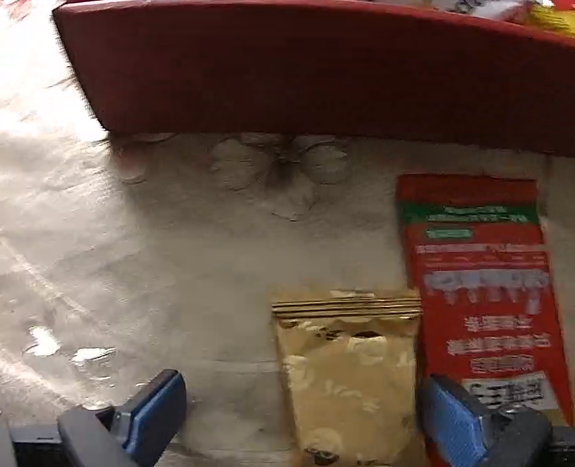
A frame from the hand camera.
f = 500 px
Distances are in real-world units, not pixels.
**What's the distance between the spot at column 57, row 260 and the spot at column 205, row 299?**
about 2.3 inches

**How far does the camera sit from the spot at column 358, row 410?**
about 5.6 inches

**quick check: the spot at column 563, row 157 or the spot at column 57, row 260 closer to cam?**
the spot at column 57, row 260

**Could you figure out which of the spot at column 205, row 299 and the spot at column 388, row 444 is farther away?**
the spot at column 205, row 299

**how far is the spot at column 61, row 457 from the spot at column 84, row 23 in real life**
about 4.9 inches

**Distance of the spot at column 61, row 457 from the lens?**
about 3.4 inches

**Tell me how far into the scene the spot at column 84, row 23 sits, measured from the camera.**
about 5.4 inches

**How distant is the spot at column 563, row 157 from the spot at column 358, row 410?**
about 5.8 inches

